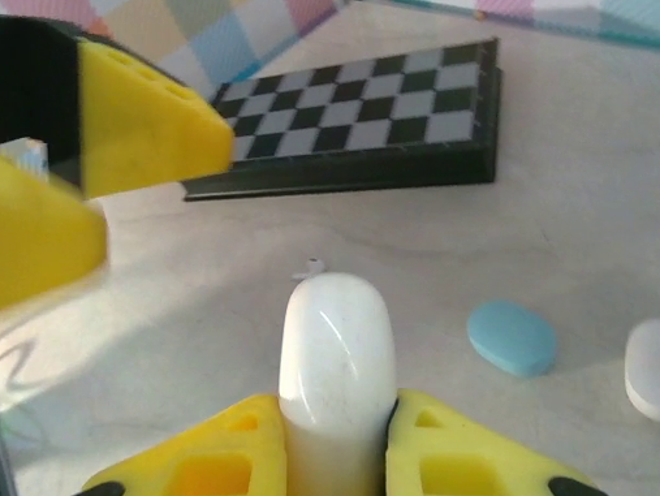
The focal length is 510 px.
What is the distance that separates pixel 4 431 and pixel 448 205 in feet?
1.51

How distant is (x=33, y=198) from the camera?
92mm

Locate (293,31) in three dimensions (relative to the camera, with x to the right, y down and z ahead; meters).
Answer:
(-0.061, -0.360, 0.839)

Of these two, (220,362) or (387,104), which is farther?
(387,104)

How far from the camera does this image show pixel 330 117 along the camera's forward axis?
1.794 feet

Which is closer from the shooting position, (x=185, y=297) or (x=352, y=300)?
(x=352, y=300)

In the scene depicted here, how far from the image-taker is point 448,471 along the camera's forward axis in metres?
0.07

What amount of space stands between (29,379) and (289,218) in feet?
1.00

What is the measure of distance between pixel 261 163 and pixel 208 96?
324 millimetres

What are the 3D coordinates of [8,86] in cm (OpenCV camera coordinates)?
(-11.0, -5.5, 17.2)

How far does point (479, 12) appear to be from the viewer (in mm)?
688

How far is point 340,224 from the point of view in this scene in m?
0.50

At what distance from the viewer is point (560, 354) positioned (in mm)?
351

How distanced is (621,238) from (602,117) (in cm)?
14.8

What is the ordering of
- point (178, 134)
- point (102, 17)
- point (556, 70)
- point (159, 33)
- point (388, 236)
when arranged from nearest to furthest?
point (178, 134) → point (388, 236) → point (556, 70) → point (102, 17) → point (159, 33)

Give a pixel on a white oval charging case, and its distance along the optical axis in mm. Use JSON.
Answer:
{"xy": [335, 369], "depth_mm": 82}

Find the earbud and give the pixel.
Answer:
(310,268)

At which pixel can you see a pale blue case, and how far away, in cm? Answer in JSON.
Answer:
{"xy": [512, 337], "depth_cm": 34.4}

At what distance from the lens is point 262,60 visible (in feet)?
2.72

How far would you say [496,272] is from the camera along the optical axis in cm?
40.8
